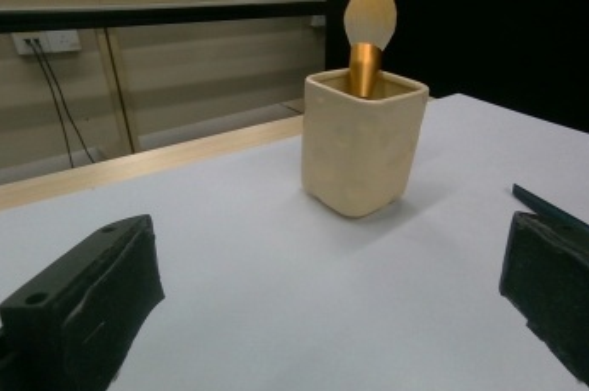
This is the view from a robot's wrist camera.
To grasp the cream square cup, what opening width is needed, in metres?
Approx. 0.094 m
